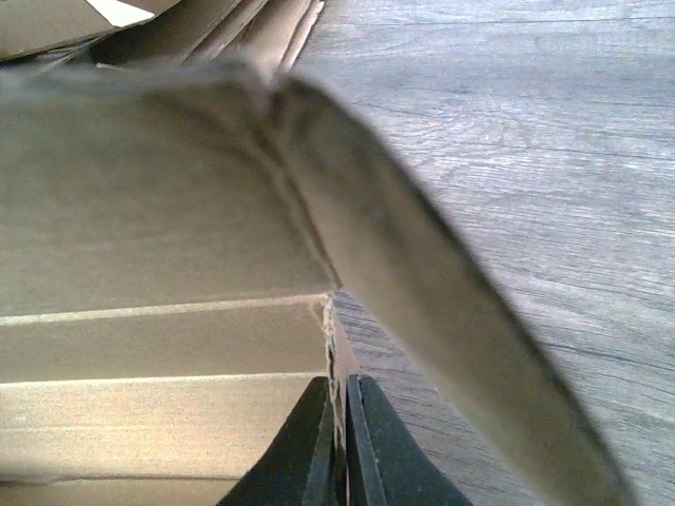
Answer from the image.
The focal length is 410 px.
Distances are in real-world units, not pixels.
<question>Tell me how far it is between point column 309, row 76 and point column 474, row 248.</question>
<answer>181 millimetres.</answer>
<question>If I'm looking through this camera, how far away is point column 354, row 229?</question>
<answer>223 millimetres.</answer>
<question>Work out whether point column 94, row 390 or point column 393, row 203 is the more distant one.</question>
<answer>Point column 393, row 203.</answer>
